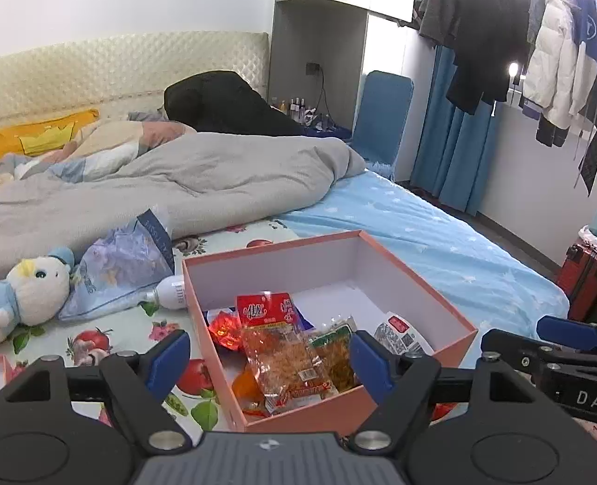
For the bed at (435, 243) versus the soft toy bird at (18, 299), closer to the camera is the soft toy bird.
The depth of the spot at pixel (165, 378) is 106 mm.
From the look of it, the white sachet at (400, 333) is 494 mm from the camera.
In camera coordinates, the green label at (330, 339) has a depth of 483 mm.
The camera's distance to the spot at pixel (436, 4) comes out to 1268 mm.
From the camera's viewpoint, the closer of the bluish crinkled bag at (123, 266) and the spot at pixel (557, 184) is the bluish crinkled bag at (123, 266).
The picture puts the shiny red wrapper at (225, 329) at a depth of 489 mm.
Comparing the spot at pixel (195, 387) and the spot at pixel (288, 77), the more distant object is the spot at pixel (288, 77).
